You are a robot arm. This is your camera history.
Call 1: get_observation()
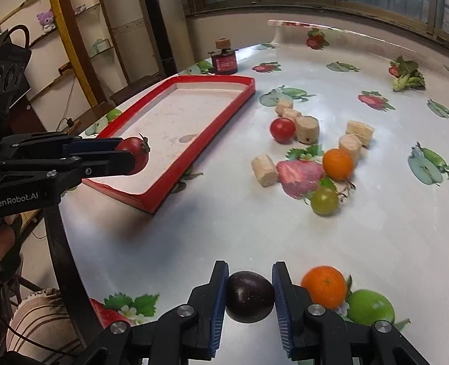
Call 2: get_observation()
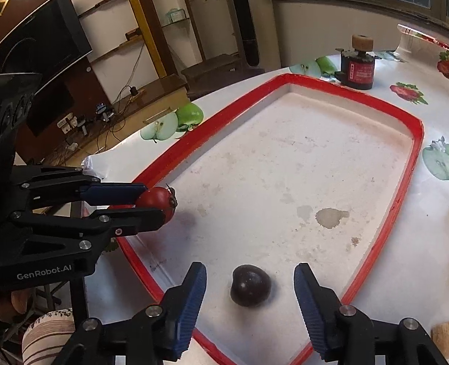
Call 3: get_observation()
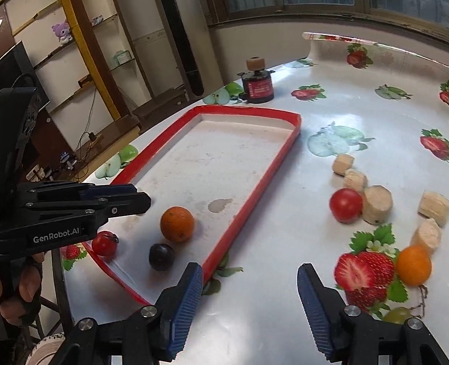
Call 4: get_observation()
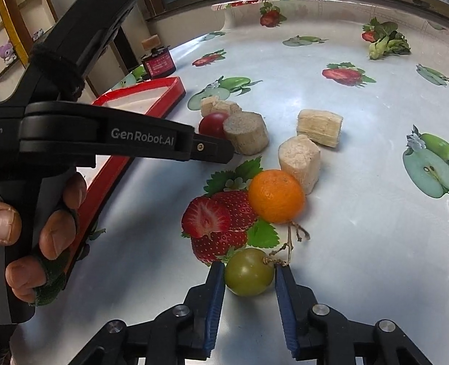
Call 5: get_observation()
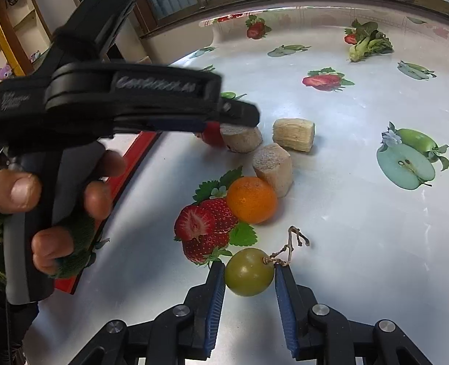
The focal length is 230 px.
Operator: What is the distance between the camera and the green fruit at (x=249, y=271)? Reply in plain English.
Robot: Depth: 108mm.
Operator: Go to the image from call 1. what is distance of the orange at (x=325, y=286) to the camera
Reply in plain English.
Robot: Roughly 132mm from the viewpoint.
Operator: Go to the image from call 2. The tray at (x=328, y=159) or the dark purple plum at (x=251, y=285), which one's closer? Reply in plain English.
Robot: That would be the dark purple plum.
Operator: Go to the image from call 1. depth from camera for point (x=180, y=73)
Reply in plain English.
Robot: That's 512mm.
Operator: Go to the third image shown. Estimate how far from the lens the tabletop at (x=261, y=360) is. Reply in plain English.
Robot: 131mm.
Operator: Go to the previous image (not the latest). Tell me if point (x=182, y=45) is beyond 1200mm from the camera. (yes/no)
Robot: No.
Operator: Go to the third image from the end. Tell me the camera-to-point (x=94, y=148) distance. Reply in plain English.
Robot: Around 1698mm.
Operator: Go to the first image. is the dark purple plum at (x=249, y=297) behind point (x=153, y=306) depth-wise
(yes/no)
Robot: No.
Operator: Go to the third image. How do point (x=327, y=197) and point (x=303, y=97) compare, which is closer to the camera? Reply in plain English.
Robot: point (x=327, y=197)
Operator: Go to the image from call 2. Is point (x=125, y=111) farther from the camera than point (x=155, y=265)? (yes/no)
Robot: Yes.
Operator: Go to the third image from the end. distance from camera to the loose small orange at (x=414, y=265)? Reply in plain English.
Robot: About 121mm from the camera.
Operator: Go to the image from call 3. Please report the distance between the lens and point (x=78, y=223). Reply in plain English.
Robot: Roughly 113mm from the viewpoint.
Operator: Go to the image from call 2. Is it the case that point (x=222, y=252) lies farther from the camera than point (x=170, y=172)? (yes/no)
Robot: No.
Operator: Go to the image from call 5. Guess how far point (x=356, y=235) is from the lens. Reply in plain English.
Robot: It's 132mm away.
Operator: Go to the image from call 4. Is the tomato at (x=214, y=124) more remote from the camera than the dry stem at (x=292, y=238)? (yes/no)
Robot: Yes.
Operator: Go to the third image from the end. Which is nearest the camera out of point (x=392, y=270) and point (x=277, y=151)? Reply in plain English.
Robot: Looks like point (x=392, y=270).
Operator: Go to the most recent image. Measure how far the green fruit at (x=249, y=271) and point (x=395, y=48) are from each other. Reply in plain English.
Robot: Straight line: 538mm.
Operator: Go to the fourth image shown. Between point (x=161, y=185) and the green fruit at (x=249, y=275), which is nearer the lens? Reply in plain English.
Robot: That would be the green fruit at (x=249, y=275).
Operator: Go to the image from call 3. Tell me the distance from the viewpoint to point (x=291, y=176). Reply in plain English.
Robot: 260mm from the camera.
